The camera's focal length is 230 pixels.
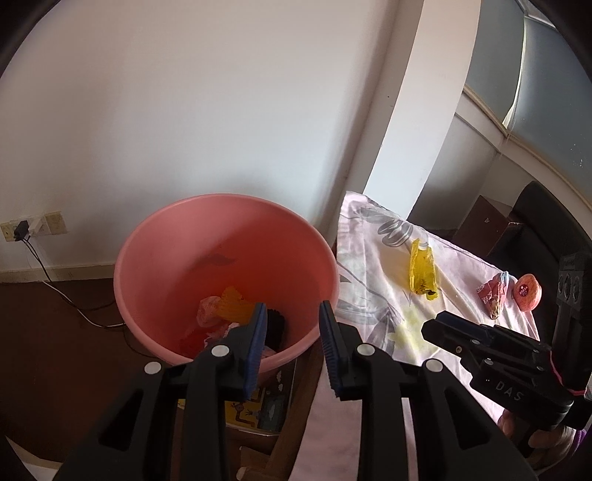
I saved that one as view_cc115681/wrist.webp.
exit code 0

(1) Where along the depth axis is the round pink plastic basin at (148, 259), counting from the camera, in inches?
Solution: Looks like 8.9 inches.
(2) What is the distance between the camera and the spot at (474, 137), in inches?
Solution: Estimated at 35.1 inches.
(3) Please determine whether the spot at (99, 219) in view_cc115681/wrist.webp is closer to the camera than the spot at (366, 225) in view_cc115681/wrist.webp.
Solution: No
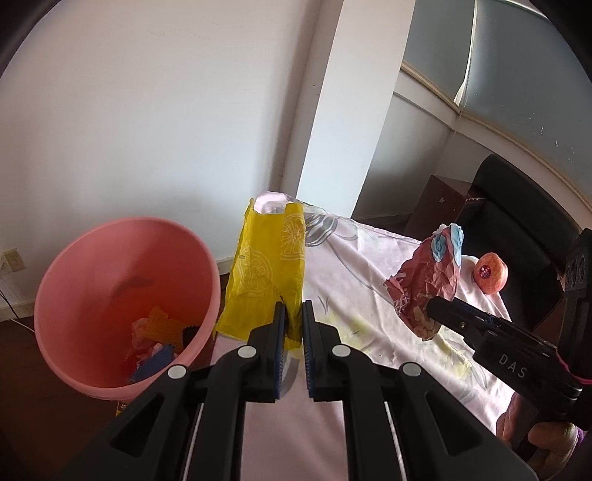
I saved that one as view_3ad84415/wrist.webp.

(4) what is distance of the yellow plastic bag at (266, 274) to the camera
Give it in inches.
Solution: The depth is 5.3 inches.
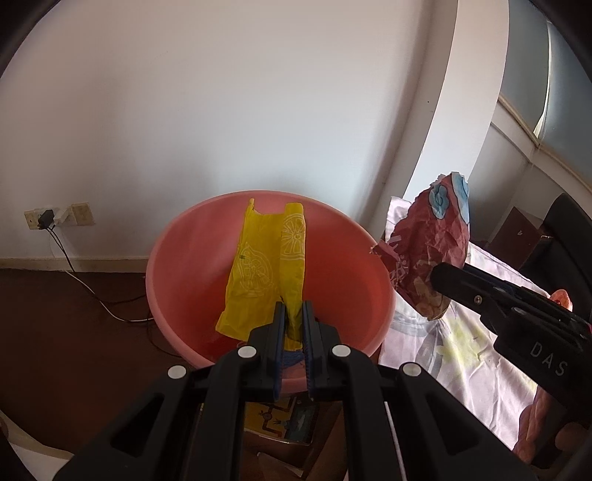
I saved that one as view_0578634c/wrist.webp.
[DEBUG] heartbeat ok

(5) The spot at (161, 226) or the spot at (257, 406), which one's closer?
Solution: Closer: the spot at (257, 406)
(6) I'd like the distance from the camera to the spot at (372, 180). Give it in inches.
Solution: About 26.9 inches from the camera.
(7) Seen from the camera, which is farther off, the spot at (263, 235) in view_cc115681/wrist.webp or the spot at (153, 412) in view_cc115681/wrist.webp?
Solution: The spot at (263, 235) in view_cc115681/wrist.webp is more distant.
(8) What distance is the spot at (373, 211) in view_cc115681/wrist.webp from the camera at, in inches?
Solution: Estimated at 15.3 inches.
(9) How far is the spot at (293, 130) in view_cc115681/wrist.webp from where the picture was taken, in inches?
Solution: Roughly 22.5 inches.
